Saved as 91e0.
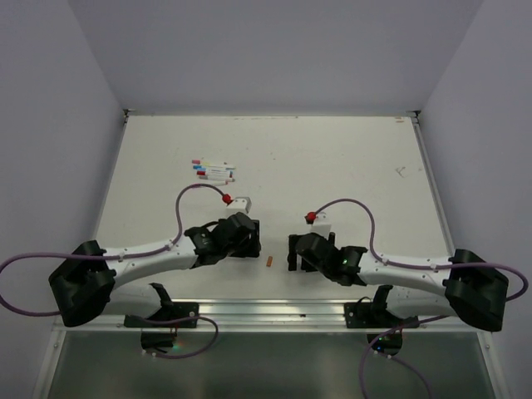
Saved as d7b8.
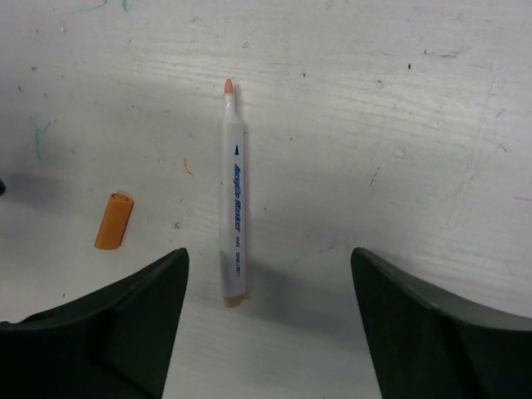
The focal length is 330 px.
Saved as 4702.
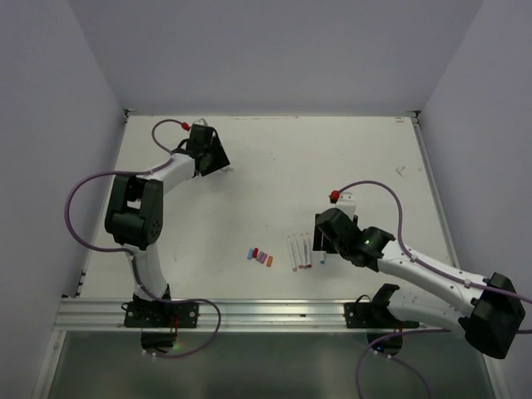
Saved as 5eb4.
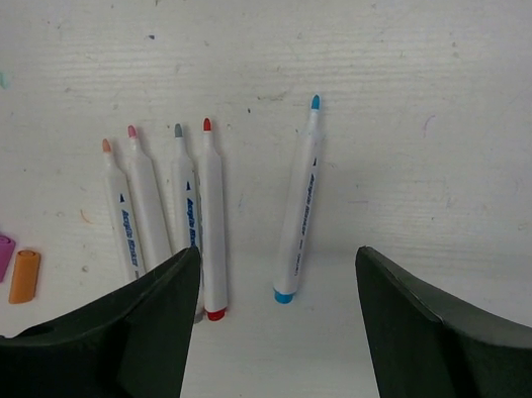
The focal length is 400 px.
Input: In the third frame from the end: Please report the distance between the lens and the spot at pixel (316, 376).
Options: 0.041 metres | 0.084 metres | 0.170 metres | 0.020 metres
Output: 0.170 metres
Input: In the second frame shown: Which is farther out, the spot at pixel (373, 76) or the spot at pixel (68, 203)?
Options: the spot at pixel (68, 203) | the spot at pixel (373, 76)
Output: the spot at pixel (68, 203)
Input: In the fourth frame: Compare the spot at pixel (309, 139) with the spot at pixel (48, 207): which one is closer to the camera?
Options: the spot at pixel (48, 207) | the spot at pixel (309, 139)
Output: the spot at pixel (309, 139)
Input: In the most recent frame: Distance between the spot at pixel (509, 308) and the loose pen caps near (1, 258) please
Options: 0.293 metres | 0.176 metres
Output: 0.293 metres
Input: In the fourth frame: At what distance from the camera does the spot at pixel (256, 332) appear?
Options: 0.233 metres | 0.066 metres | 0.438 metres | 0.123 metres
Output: 0.233 metres
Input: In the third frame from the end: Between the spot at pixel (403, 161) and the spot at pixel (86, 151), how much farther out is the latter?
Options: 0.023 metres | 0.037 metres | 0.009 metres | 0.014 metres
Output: 0.037 metres
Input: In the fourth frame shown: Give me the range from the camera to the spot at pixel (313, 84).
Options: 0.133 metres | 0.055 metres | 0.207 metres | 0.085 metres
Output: 0.207 metres
